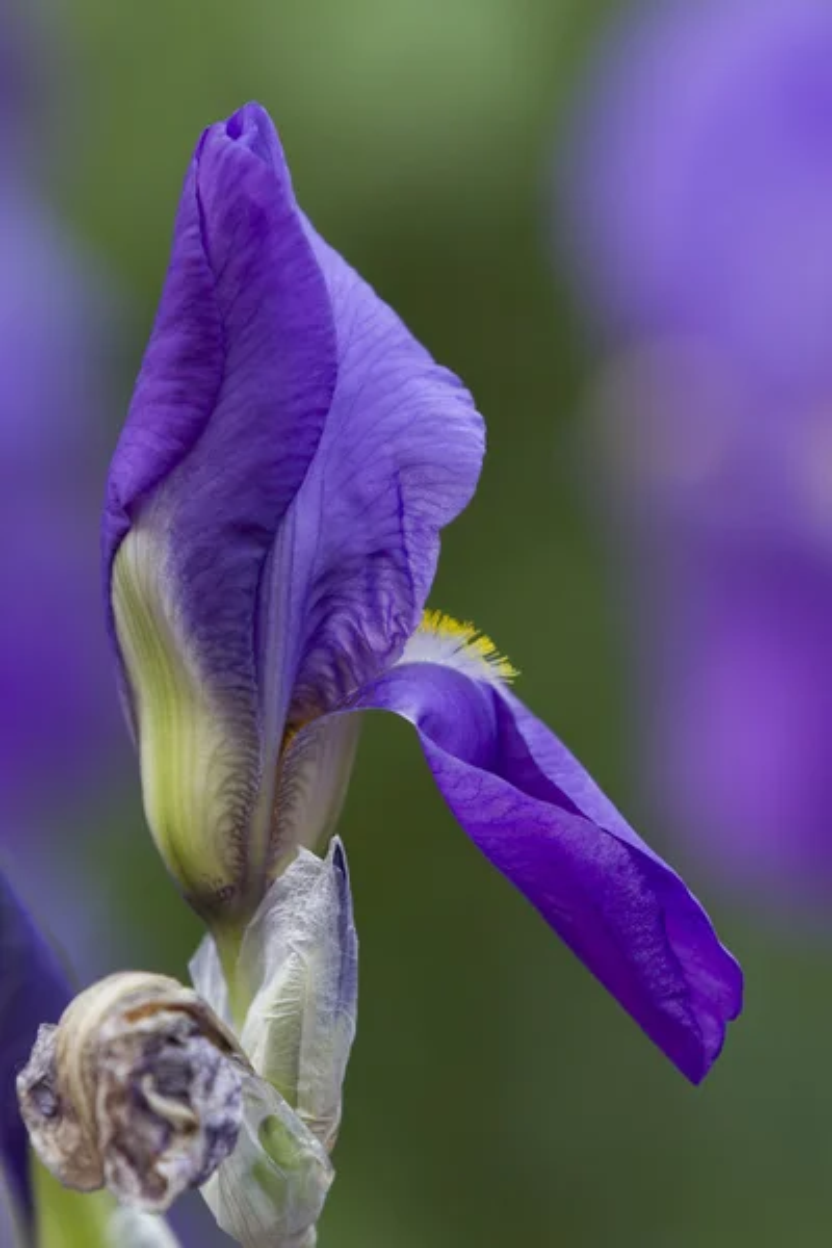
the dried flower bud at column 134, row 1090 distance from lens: 31.0 cm.
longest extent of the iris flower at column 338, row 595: 10.4 cm.
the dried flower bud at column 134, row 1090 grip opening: 2.0 cm.
